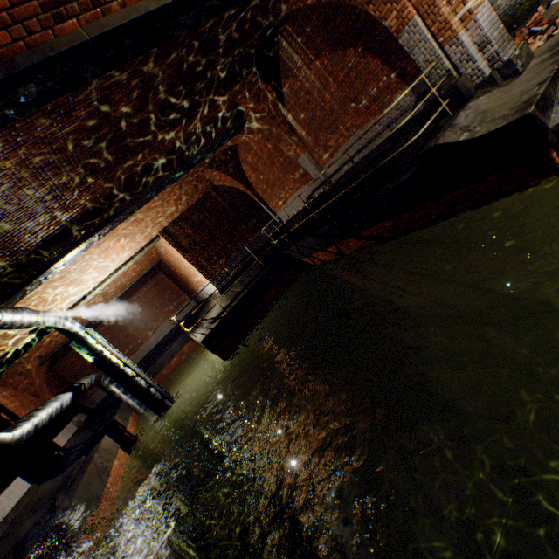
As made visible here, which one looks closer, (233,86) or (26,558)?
(26,558)

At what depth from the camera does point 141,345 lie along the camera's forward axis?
2052 cm

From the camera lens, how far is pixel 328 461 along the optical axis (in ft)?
28.7

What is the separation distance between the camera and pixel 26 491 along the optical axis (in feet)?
29.6

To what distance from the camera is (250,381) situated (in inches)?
431

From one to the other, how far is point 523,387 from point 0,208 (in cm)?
1085

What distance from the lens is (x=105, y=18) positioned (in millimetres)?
3307

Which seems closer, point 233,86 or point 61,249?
point 61,249

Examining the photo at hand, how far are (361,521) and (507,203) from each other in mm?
7865

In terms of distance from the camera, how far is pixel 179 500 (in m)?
10.6

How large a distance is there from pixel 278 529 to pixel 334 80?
508 inches

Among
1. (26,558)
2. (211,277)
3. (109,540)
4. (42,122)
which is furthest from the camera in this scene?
(211,277)

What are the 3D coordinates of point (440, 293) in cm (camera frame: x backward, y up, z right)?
(-793, -41, 457)

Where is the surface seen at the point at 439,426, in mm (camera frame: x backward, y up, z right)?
(-7066, -3721, 4052)

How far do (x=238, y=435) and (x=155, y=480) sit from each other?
14.1 ft

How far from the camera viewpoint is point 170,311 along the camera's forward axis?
2158cm

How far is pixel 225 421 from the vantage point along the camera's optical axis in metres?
16.3

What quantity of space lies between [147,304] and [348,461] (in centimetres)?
1782

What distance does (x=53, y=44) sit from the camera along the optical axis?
3059mm

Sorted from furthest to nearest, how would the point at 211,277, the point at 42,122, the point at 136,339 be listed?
the point at 136,339, the point at 211,277, the point at 42,122

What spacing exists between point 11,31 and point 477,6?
7.46 meters

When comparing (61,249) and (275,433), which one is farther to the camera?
(275,433)

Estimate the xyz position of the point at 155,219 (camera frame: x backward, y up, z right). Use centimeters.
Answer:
(-1166, 250, -515)
